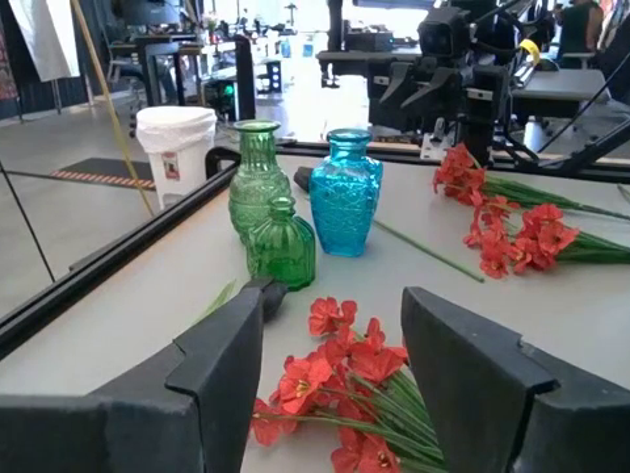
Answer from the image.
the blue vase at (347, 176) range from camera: 16.5 inches.
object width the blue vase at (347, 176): 2.7 inches.
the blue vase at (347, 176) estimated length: 5.2 inches.
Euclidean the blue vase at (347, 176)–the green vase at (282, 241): 3.7 inches.
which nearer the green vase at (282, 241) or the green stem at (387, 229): The green vase.
